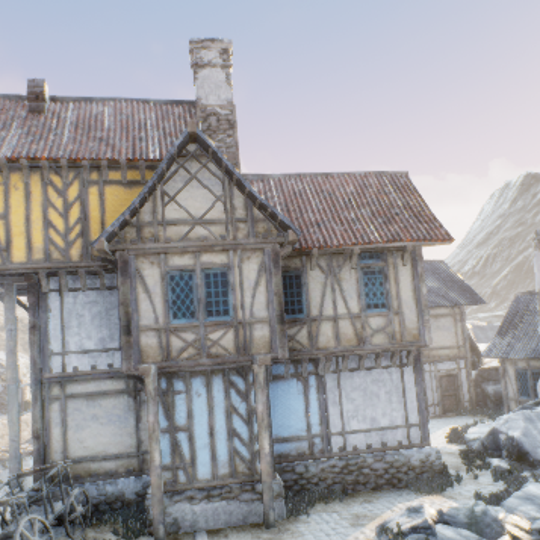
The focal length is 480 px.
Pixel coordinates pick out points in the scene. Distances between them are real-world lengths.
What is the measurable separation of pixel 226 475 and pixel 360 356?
201 inches

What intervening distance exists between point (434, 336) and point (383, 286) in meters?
13.2

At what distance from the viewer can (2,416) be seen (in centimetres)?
4457

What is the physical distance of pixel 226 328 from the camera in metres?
12.2

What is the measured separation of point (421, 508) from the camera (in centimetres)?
995

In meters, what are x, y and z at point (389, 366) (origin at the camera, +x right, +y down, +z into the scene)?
(3.60, 2.95, 14.40)

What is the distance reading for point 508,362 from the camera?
73.8 ft

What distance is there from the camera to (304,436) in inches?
538

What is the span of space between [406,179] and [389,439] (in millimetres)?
8723

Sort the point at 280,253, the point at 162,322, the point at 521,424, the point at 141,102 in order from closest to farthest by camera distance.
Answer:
1. the point at 162,322
2. the point at 280,253
3. the point at 521,424
4. the point at 141,102

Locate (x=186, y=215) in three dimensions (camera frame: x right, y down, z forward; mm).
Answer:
(-2137, -1359, 12584)

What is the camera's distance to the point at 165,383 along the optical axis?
39.1 feet

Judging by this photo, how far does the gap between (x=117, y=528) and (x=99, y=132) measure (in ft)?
37.0

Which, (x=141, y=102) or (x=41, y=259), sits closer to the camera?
(x=41, y=259)

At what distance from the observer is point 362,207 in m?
15.4

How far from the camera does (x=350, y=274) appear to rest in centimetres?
1414

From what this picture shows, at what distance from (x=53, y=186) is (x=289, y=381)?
8.66 meters

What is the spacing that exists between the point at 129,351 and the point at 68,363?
9.64 ft

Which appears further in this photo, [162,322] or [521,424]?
[521,424]

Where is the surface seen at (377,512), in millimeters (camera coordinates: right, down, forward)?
(2696, 6087, 11722)

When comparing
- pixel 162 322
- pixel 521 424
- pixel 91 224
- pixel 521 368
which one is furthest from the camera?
pixel 521 368

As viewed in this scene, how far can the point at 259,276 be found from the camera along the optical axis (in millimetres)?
12543

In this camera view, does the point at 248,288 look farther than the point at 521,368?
No
